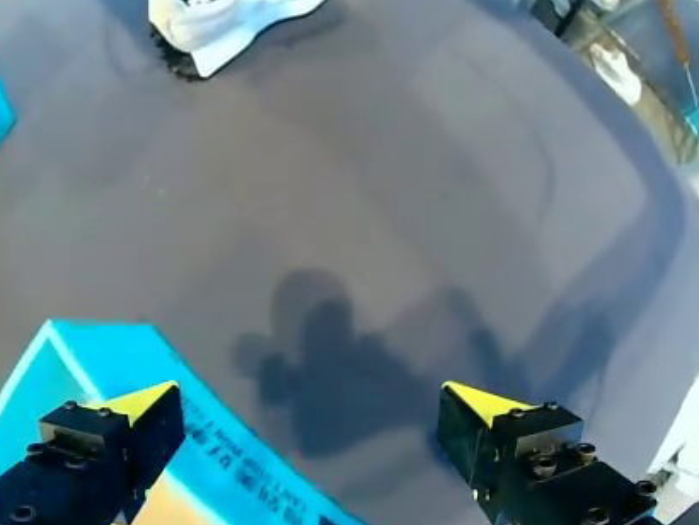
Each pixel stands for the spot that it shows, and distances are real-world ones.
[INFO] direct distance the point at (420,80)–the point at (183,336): 0.365 m.
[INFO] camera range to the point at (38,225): 0.313 m.
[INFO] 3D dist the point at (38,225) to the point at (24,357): 0.245 m.
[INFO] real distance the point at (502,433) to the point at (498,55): 0.457 m.
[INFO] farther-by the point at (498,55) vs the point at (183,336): 0.074 m.
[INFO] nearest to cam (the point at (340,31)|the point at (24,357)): The point at (24,357).
